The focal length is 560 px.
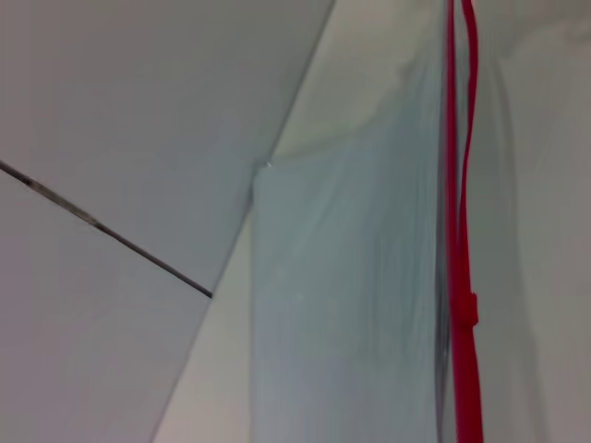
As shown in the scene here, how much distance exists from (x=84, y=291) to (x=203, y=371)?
108 mm

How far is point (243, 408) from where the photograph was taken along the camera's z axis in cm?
37.0

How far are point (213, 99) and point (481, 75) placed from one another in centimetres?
19.0

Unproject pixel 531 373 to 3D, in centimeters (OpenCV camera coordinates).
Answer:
(12.3, 7.6, 28.9)

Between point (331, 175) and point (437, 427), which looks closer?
point (437, 427)

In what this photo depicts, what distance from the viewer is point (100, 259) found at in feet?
1.140

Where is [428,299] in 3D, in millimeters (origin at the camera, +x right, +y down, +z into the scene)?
(83, 45, 337)

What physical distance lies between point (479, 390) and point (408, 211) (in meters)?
0.124

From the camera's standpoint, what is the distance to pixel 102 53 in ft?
1.097

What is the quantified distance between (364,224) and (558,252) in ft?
0.406

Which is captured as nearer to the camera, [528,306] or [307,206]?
[528,306]

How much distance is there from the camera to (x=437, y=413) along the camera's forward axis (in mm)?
304

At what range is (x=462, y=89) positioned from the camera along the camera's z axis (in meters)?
0.397

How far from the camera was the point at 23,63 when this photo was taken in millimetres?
298

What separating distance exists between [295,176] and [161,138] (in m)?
0.116

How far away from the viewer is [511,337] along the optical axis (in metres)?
0.302

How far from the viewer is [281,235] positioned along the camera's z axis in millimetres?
423

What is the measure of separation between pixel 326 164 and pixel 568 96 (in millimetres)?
169

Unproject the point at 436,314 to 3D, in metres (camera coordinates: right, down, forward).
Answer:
(0.086, 0.053, 0.330)

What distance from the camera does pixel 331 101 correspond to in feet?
1.525
